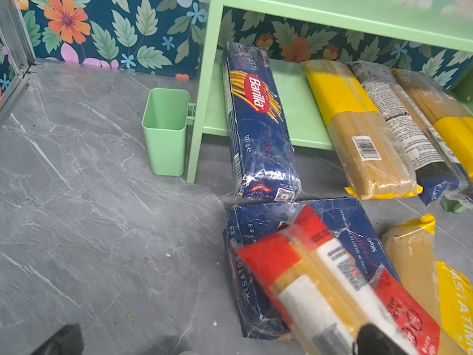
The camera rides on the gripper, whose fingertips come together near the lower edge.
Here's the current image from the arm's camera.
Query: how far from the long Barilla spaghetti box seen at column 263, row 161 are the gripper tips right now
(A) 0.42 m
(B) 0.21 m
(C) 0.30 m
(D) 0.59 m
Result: B
